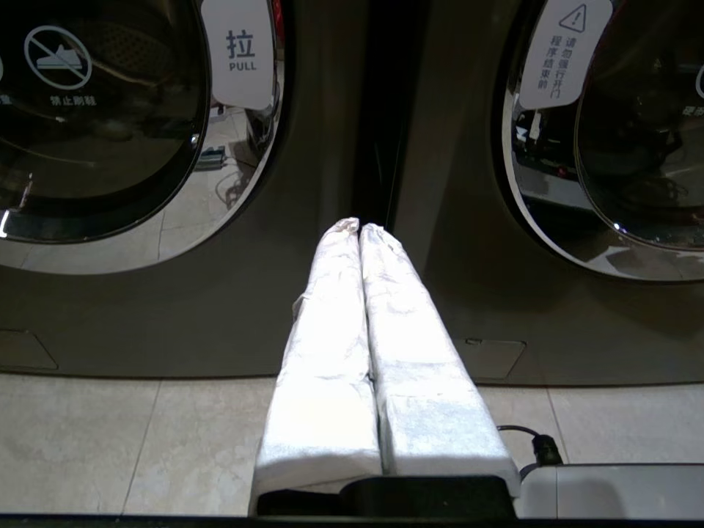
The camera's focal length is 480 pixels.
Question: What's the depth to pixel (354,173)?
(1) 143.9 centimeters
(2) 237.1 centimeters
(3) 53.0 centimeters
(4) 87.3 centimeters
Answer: (3) 53.0 centimeters

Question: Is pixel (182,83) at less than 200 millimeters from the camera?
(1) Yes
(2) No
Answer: (2) No

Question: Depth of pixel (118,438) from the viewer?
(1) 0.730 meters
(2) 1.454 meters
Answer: (1) 0.730 meters

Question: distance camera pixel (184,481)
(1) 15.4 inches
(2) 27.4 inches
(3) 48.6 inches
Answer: (2) 27.4 inches

